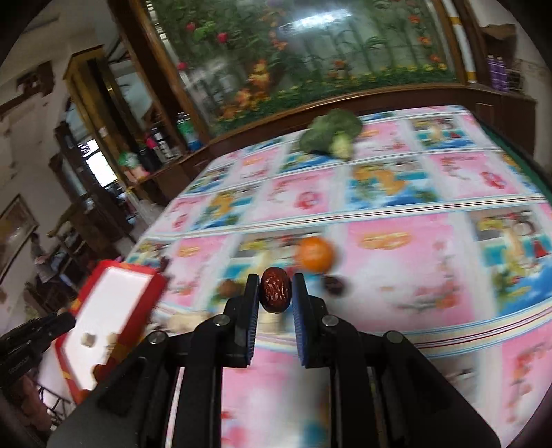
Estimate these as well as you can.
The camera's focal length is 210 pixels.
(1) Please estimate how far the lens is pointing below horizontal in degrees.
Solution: 35°
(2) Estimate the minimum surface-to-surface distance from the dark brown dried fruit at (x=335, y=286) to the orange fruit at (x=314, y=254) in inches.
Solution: 0.5 inches
